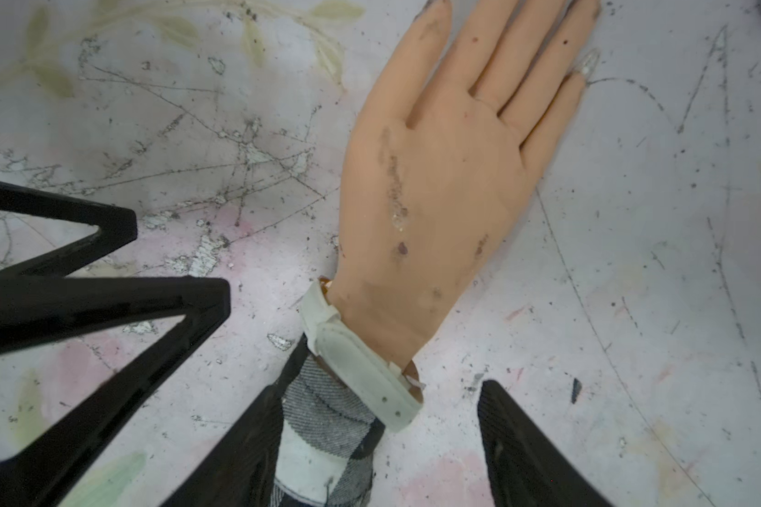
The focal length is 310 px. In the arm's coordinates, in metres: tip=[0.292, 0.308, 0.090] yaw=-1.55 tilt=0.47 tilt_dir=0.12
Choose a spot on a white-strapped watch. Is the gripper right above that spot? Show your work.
White-strapped watch: at (370, 376)
Spot straight below the gripper: (381, 373)
Offset right in the image ≈ -0.004 m
Offset up in the image ≈ -0.001 m
Image right, in the arm's axes = (cos(yaw), sin(yaw)) = (cos(-1.55), sin(-1.55)) = (0.021, -1.000)
Image up, in the arm's axes = (-sin(yaw), cos(yaw)) = (1.000, 0.021)
Move = offset right · image right + offset up · image up = -0.004 · (0.021, -1.000) + (-0.001) · (1.000, 0.021) = (-0.001, 0.004) m
New position = tip + move = (0.292, 0.308) + (-0.001, 0.004) = (0.291, 0.312) m
Length of the move = √((-0.001)² + 0.004²) = 0.004 m
Lined up (within 0.02 m)? 0.004 < 0.02, so yes
